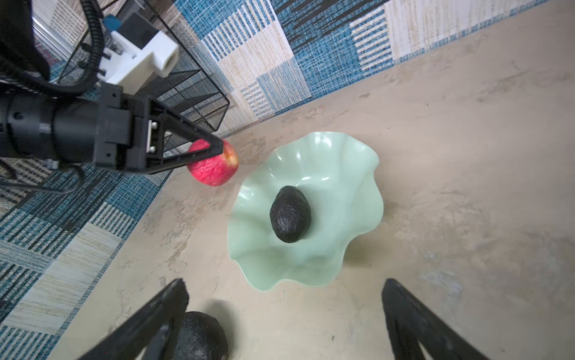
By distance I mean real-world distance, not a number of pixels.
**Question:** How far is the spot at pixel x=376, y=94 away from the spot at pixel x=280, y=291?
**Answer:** About 38.7 cm.

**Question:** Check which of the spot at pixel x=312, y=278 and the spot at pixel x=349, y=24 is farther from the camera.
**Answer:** The spot at pixel x=349, y=24.

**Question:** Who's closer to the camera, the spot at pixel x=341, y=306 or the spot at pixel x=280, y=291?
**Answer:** The spot at pixel x=341, y=306.

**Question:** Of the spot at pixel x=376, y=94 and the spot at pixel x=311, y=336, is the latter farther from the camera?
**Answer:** No.

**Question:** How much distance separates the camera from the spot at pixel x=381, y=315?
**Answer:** About 20.1 cm.

